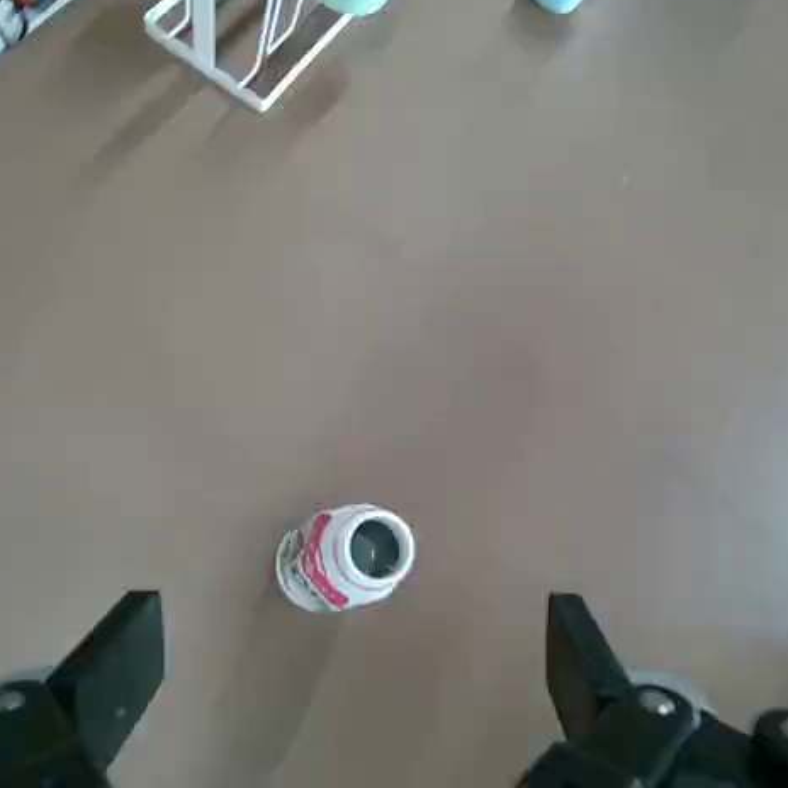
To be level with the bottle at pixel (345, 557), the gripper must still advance 15.9 cm.
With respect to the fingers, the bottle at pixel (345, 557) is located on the left.
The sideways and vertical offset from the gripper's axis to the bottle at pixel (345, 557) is 1.9 cm left and 5.2 cm down.
